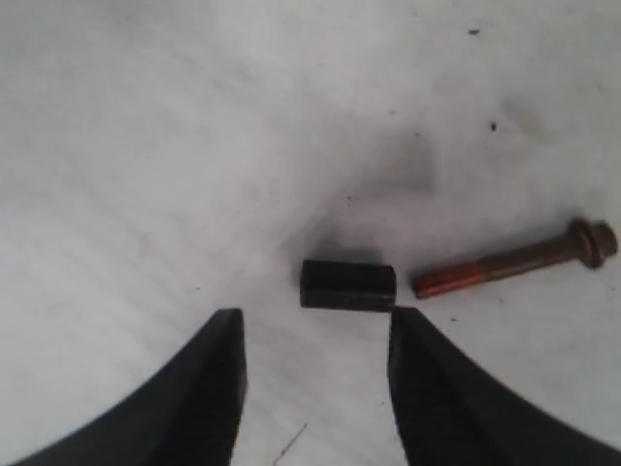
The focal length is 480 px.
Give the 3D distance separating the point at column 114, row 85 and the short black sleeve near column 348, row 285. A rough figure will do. roughly 11 centimeters
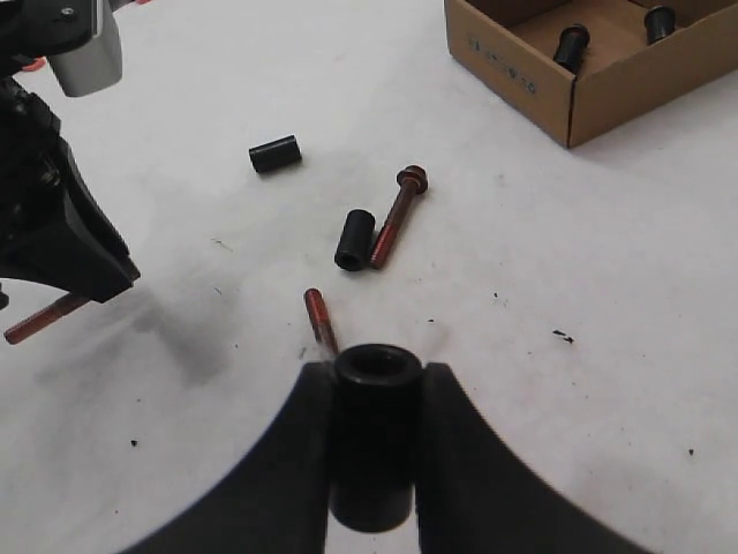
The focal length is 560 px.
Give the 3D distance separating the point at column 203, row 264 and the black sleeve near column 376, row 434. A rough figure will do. roughly 27 centimeters
